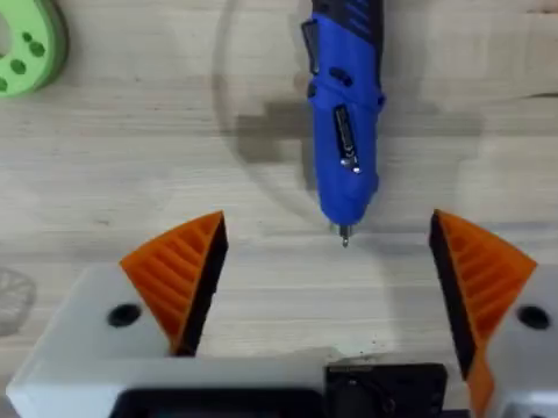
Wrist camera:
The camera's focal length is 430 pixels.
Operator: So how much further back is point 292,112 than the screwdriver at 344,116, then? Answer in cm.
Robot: The gap is 4.3 centimetres.
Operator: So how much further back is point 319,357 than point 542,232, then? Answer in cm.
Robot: The gap is 6.9 centimetres.
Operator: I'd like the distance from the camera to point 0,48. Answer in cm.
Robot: 31.7 centimetres from the camera.
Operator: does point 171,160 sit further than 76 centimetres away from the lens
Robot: No
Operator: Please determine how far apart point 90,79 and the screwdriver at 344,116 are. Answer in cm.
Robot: 19.1 centimetres or so.
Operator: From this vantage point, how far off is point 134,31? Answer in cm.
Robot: 31.2 centimetres or so.
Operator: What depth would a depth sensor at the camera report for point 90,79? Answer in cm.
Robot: I'd say 32.8 centimetres.
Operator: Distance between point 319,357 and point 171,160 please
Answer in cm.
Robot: Around 24.4 centimetres, point to point.
